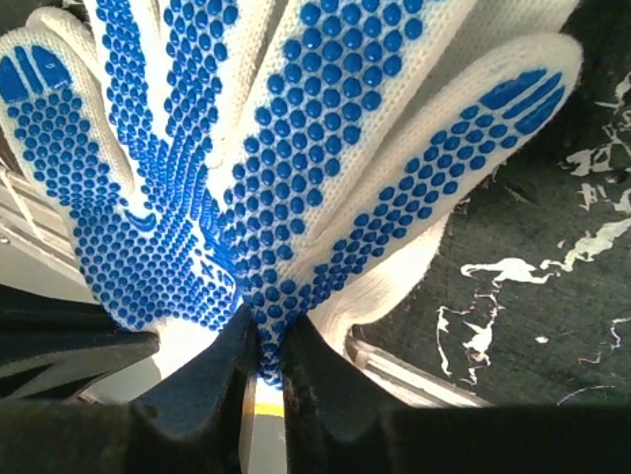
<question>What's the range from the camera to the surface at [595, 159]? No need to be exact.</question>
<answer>About 11 cm.</answer>
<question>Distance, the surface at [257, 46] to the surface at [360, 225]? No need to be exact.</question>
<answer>About 4 cm.</answer>
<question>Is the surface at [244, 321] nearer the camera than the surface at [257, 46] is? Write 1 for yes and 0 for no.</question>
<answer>0</answer>
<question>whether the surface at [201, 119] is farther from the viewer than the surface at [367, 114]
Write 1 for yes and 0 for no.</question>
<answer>1</answer>
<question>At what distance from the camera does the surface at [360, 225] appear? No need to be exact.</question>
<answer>About 11 cm.</answer>
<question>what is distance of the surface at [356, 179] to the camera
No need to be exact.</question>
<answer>About 10 cm.</answer>
